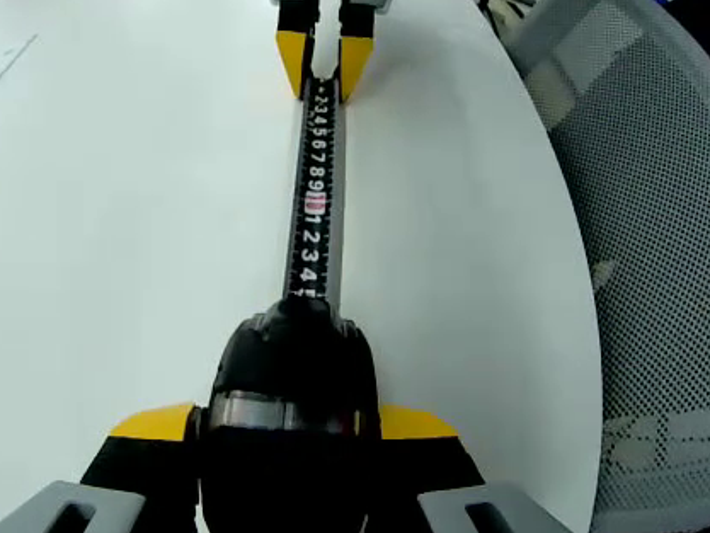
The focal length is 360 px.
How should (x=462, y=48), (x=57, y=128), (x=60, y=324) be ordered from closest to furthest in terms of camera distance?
1. (x=60, y=324)
2. (x=57, y=128)
3. (x=462, y=48)

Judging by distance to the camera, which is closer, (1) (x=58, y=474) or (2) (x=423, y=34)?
(1) (x=58, y=474)

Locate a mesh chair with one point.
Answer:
[678,235]

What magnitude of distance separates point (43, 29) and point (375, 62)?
17.96 inches

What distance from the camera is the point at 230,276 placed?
18.5cm

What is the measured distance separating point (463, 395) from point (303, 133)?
0.182m

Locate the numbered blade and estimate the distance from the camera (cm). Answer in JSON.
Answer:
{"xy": [317, 193], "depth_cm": 20.3}

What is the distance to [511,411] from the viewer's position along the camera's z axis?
0.177m

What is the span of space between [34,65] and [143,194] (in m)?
0.285

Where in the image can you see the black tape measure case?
(288, 416)

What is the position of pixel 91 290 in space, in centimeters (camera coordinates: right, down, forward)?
(-15.1, 1.7, 16.8)

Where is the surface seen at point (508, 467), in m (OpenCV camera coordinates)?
(0.090, 0.111, 0.165)

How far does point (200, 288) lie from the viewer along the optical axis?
18.0cm

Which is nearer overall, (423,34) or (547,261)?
(547,261)

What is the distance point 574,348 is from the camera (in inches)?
7.66

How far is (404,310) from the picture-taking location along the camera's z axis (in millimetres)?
191

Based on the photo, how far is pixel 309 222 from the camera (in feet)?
0.645

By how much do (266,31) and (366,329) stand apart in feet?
0.888

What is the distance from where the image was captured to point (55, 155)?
0.192 m

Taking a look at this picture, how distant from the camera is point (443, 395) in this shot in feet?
0.580
